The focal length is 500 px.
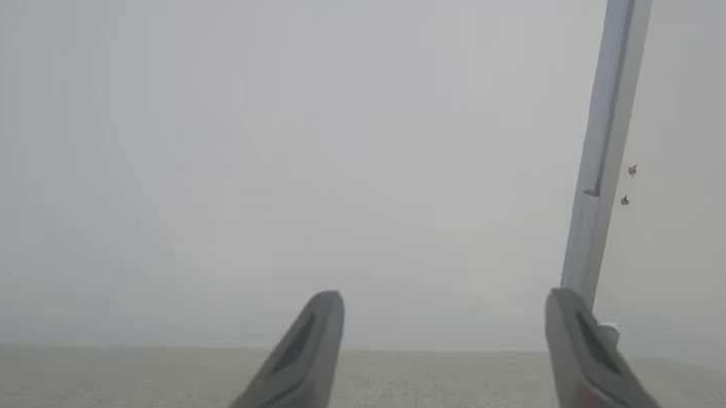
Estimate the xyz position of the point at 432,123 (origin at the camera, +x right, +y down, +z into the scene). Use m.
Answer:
(0.073, -0.084, 0.526)

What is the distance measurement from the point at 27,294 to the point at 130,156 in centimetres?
21.0

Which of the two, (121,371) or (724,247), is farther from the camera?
(724,247)

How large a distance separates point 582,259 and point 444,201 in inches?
8.48

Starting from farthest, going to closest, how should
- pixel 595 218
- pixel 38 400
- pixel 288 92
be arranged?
pixel 595 218, pixel 288 92, pixel 38 400

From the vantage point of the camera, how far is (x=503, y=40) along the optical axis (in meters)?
0.490

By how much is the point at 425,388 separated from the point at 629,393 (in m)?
0.344

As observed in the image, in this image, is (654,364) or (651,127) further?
(651,127)

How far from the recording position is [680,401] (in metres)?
0.376

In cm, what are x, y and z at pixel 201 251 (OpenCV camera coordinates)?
(-17.6, 5.3, 58.3)

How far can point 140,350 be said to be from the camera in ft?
1.525

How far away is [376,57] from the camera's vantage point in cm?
50.7

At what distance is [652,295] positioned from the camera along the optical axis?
0.633 metres

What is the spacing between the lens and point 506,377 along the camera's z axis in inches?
16.19

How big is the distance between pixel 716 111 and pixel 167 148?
24.44 inches

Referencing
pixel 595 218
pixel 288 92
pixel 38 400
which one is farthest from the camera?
pixel 595 218

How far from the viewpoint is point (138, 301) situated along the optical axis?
604 mm

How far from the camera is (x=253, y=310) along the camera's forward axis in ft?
1.981

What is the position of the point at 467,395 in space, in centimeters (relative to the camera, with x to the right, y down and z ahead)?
(8.2, 15.2, 38.5)

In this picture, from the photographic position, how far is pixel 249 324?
60.9 centimetres

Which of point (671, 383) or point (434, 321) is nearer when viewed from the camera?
point (671, 383)

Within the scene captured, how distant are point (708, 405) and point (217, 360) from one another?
413mm

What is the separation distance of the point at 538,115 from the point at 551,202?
0.337 ft
